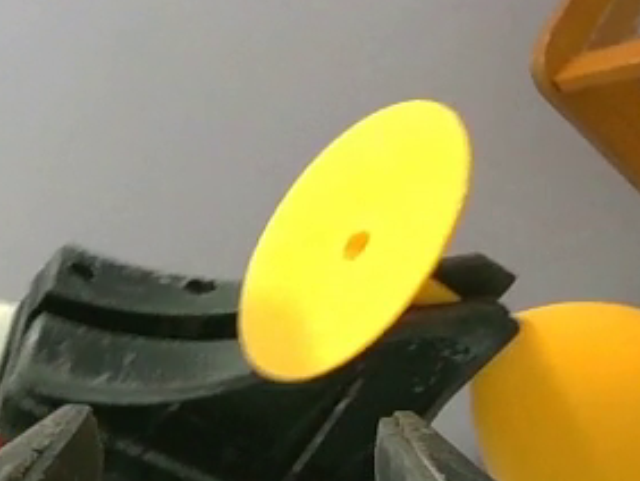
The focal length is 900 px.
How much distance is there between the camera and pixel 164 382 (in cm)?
21.3

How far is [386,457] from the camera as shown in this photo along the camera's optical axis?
0.373 ft

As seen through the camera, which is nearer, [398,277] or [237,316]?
[398,277]

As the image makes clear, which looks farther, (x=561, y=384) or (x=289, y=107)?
(x=289, y=107)

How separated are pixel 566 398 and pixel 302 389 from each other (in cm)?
7.1

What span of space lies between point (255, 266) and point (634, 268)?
0.55 meters

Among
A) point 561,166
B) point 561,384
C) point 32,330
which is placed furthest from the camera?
point 561,166

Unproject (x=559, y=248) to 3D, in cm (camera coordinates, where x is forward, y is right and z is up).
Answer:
(70.0, 18.4, -0.7)

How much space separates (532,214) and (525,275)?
5.1cm

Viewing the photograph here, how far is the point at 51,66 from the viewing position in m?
0.60

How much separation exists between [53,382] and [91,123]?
43.6 centimetres

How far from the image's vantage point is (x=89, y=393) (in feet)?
0.68

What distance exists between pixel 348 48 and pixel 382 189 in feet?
1.39

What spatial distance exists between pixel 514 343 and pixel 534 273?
48.0cm

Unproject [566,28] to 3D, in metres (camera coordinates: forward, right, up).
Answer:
(0.464, 0.123, 0.106)

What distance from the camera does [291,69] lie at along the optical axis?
2.031ft

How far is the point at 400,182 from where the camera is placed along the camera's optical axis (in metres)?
0.21

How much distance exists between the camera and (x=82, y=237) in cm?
64.7

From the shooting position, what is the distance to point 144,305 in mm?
232

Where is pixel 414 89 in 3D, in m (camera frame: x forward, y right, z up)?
(0.636, 0.065, 0.104)

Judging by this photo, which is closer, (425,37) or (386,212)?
(386,212)

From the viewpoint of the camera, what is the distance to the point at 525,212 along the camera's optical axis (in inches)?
26.92

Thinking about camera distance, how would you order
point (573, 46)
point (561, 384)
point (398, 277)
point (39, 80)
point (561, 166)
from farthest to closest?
point (561, 166)
point (39, 80)
point (573, 46)
point (561, 384)
point (398, 277)
